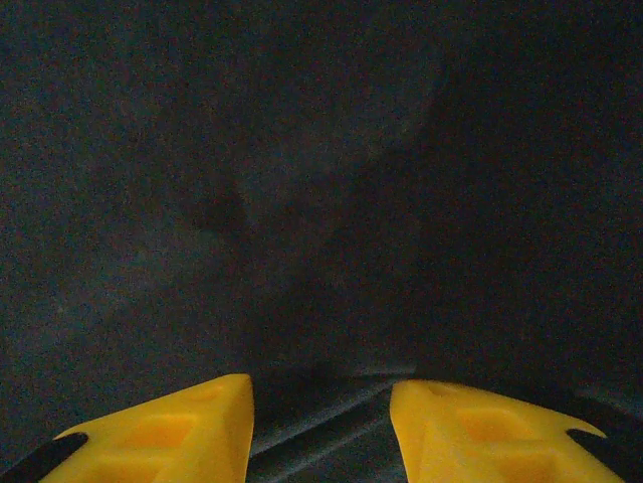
By my estimate, pixel <258, 233> is 3.6 in from the camera.
The estimated depth of pixel <437, 431> from the camera is 2.6 in.
Pixel <108, 184> is at a depth of 4.0 in.
From the viewpoint of this photo, pixel <288, 64> is 3.1 in away.
Pixel <402, 392> has a depth from the camera of 3.6 in.
In the depth comparison of pixel <492, 404> and pixel <63, 256>, the closer one is pixel <492, 404>.
A string stretched from pixel <402, 392> to pixel <258, 233> would measure 2.0 in.
